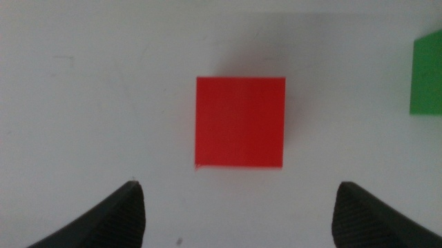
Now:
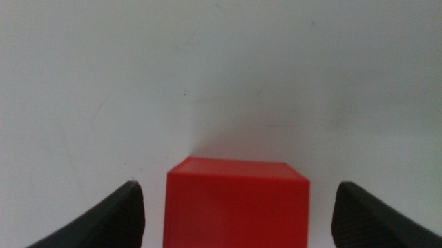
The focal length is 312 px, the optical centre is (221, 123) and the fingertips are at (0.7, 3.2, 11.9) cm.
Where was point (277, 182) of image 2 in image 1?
[266, 84]
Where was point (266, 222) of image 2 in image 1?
[260, 109]
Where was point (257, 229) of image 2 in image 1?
[254, 113]
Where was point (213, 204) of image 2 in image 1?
[227, 96]
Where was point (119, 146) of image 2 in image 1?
[159, 78]
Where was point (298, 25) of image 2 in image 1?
out of view
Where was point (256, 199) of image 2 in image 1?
[253, 94]
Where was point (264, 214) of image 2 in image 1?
[258, 104]
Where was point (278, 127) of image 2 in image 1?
[272, 60]
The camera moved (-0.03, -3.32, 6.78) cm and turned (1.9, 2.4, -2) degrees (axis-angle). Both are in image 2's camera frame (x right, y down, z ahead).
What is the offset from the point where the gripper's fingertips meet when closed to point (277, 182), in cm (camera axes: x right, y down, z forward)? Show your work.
Same point in image 1: (266, 84)
Lens distortion: small
Corrected for the turn = (266, 84) rotated by (-1.9, -2.4, 2) degrees = (254, 96)
Parallax in y = 96 - 182 = -86 px
Pixels from centre = 96 - 123 = -27 px
Depth = (focal length × move down - pixels from centre × move ahead) / parallax = (312 × (-3.32) - (-27) × 6.78) / (-86) = (-1035.84 - (-183.06)) / (-86) = -852.78 / (-86) = 9.9 cm
Right of the camera = (x - centre x) × depth / focal length = (277 - 221) × 9.9 / 312 = 1.8 cm
Down from the camera = (y - centre y) × depth / focal length = (182 - 123) × 9.9 / 312 = 1.9 cm
From the fingertips = (right, down, depth) - fingertips = (1.8, 1.9, 9.9) - (0.7, 3.2, 11.9) = (1.1, -1.3, -2.0) cm
Would closing now pinch that exact spot? no
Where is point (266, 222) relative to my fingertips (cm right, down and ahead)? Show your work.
Same point in image 1: (260, 109)
Lens distortion: small
Corrected for the turn = (260, 109) rotated by (-1.9, -2.4, 2) degrees = (247, 121)
Parallax in y = 121 - 222 = -101 px
Pixels from centre = 121 - 123 = -2 px
Depth = (focal length × move down - pixels from centre × move ahead) / parallax = (312 × (-3.32) - (-2) × 6.78) / (-101) = (-1035.84 - (-13.56)) / (-101) = -1022.28 / (-101) = 10.1 cm
Right of the camera = (x - centre x) × depth / focal length = (266 - 221) × 10.1 / 312 = 1.5 cm
Down from the camera = (y - centre y) × depth / focal length = (222 - 123) × 10.1 / 312 = 3.2 cm
From the fingertips = (right, down, depth) - fingertips = (1.5, 3.2, 10.1) - (0.7, 3.2, 11.9) = (0.8, 0.0, -1.8) cm
Would closing now pinch that exact spot? yes
